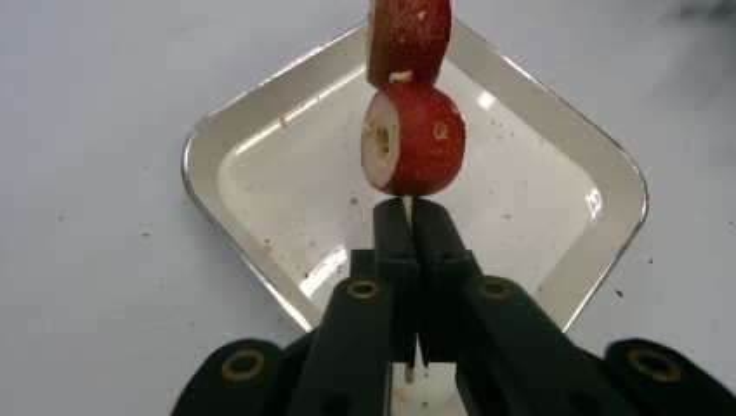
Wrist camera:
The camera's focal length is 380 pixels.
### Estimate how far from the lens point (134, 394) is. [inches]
4.8

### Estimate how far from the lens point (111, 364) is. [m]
0.125

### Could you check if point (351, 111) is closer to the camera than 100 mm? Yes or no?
no

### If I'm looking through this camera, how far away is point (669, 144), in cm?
19.7

